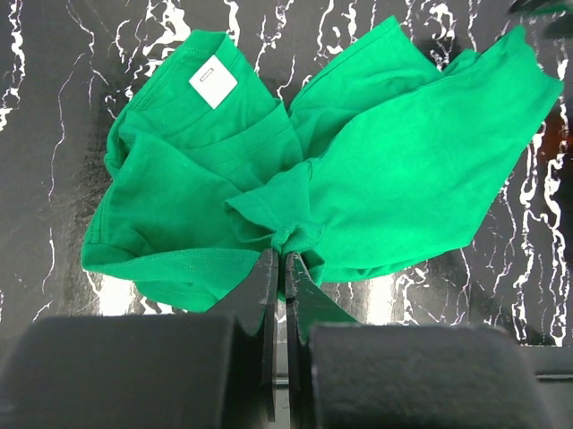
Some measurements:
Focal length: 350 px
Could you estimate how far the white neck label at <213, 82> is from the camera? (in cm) 29.8 cm
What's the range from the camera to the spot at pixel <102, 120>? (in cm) 30.2 cm
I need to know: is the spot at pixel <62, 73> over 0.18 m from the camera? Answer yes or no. yes
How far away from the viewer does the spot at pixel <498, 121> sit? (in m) 0.402 m
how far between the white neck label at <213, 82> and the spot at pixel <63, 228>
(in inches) 7.0 in
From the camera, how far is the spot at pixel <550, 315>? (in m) 0.426 m
